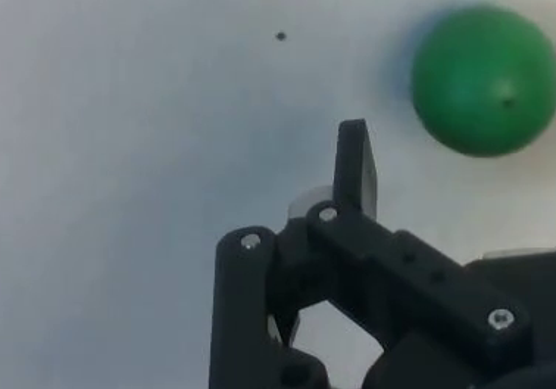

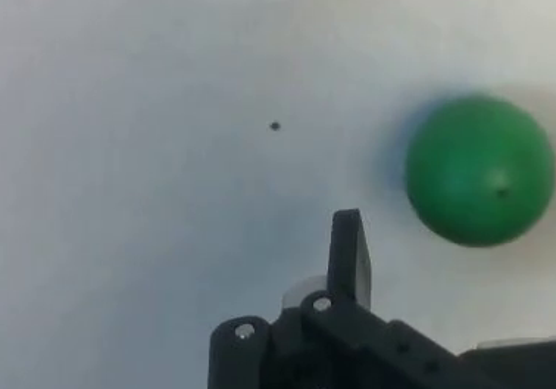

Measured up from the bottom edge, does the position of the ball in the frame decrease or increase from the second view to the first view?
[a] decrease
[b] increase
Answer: [b]
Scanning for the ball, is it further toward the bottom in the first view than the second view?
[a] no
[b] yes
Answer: [a]
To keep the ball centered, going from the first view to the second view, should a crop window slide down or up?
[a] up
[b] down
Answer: [b]
